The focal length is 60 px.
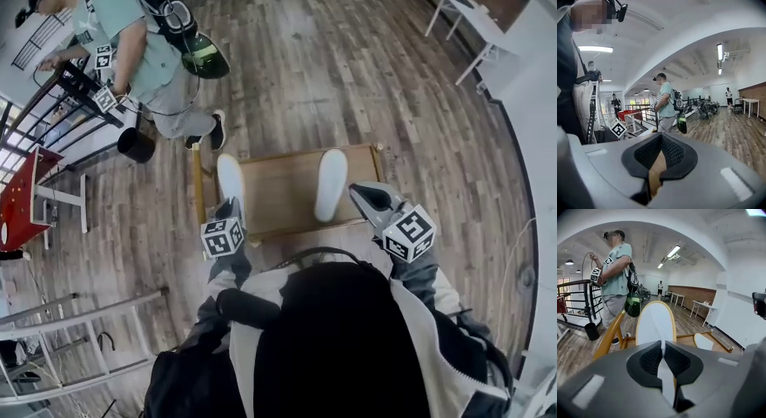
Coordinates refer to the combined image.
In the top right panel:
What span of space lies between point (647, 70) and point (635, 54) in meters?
1.702

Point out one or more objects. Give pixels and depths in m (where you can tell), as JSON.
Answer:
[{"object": "green shirt", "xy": [665, 102], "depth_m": 0.915}, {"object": "wooden floor", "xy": [727, 135]}]

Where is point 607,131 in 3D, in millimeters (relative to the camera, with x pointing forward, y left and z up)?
(242, 273, -141)

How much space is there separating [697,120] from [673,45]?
3.065 meters

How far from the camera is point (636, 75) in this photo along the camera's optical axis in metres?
2.824

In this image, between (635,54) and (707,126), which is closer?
(707,126)

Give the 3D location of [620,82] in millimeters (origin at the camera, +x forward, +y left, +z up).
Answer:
(4766, 3716, 1941)

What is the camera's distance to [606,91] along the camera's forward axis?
4.172 meters

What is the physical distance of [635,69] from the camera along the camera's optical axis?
2.987 metres

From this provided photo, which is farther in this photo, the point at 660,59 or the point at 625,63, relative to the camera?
the point at 625,63

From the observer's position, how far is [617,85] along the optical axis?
4660mm

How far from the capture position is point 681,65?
3.823 metres

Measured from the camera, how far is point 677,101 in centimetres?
102.3

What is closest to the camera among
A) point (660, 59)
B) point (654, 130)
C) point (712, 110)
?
point (654, 130)

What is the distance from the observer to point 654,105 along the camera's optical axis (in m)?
0.964

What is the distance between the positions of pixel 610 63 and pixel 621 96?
9.701ft

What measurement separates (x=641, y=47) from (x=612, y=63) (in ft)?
7.407

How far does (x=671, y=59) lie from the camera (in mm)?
1385
